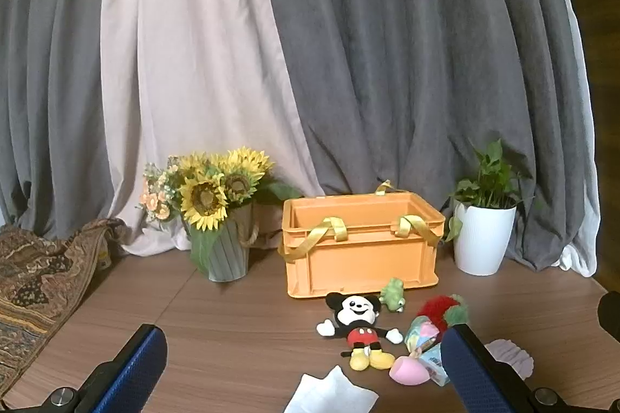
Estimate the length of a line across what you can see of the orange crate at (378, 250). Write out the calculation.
Physical size ≈ 28.1 cm
Edges: (280, 249), (438, 238)
Size in the image = √((438 - 280)² + (249 - 238)²) = 158 px
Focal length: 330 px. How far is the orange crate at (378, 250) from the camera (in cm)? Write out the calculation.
Depth = focal length · physical size / size in the image = 330 · 28.1 / 158 = 58.7 cm
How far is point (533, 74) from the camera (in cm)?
50.4
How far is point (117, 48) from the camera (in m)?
0.630
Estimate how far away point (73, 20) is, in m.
0.600
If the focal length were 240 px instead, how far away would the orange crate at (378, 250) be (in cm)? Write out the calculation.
Depth = focal length · physical size / size in the image = 240 · 28.1 / 158 = 42.7 cm
